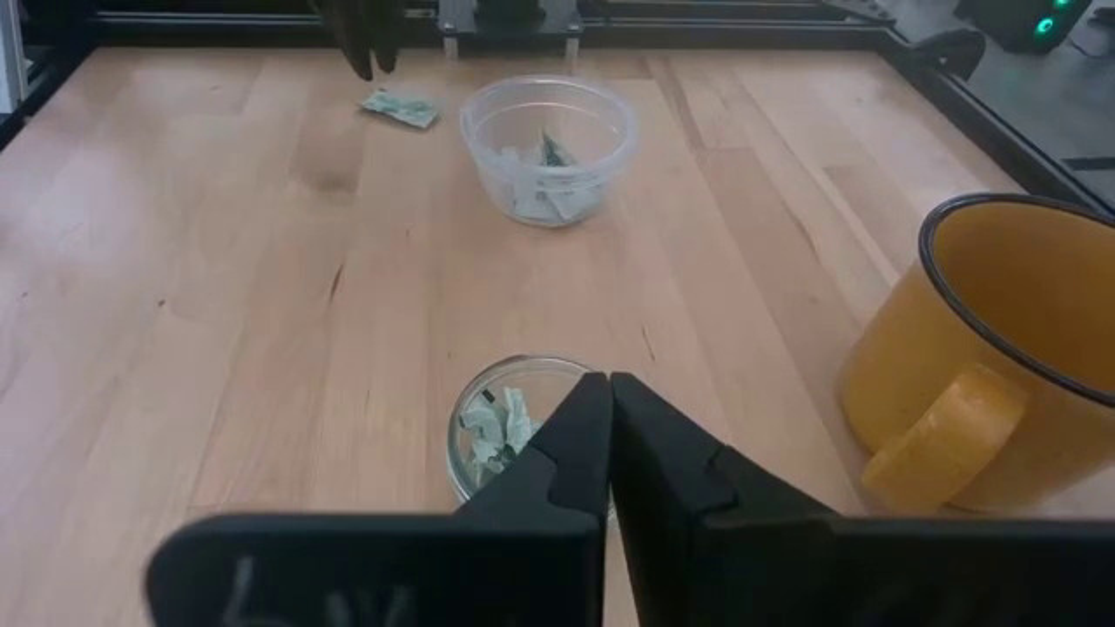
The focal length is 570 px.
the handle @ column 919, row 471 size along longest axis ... 6.1 centimeters
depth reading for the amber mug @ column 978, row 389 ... 18.5 centimeters
